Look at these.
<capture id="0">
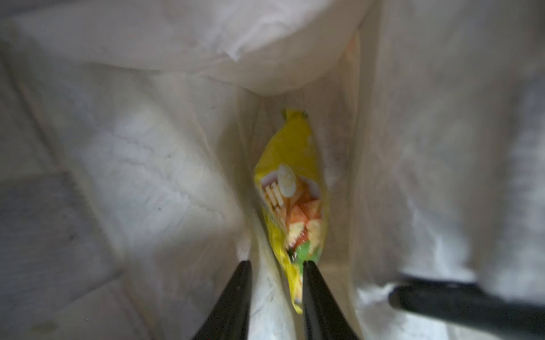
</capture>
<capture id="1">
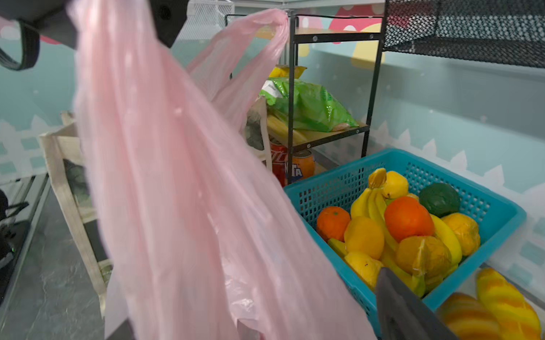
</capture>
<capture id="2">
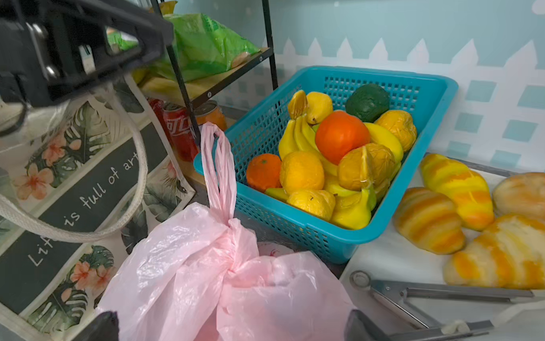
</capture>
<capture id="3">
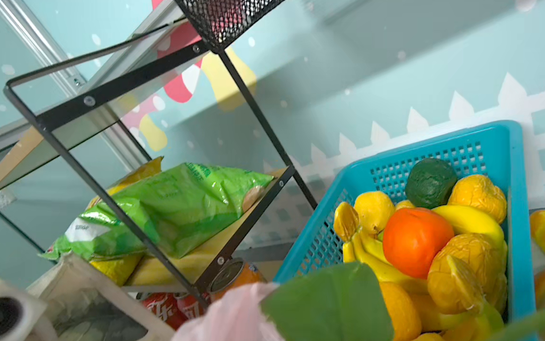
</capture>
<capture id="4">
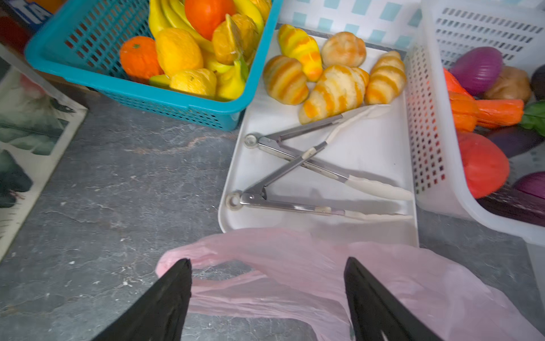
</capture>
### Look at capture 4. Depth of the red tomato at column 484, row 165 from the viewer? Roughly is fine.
21 cm

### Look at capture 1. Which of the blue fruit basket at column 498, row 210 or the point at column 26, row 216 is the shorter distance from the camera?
the blue fruit basket at column 498, row 210

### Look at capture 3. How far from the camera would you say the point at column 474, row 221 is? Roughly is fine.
31 cm

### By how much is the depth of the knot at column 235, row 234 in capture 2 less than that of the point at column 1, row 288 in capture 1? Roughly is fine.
21 cm

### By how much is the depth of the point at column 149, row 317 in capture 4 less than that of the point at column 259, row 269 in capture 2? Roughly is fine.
12 cm

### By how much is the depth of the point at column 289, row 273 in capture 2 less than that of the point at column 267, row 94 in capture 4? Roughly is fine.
14 cm

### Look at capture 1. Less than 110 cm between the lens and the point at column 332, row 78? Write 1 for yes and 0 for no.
1

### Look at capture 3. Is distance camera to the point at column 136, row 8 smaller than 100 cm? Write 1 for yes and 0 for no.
1

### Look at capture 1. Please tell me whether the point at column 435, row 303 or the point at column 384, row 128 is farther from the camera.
the point at column 384, row 128

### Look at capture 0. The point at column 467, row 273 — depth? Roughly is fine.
5 cm

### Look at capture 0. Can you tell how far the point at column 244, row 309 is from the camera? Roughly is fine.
8 cm

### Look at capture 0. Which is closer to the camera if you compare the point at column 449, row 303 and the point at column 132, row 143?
the point at column 449, row 303

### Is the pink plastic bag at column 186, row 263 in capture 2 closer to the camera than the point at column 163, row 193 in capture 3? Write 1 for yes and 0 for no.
1

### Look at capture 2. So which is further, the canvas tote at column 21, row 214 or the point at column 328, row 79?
the point at column 328, row 79

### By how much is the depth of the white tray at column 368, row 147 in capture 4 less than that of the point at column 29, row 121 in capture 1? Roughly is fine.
31 cm

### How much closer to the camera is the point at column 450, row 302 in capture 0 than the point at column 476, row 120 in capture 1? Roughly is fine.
38 cm

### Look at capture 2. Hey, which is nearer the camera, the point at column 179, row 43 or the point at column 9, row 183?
the point at column 9, row 183

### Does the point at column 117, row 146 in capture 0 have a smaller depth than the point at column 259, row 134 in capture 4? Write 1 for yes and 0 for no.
1

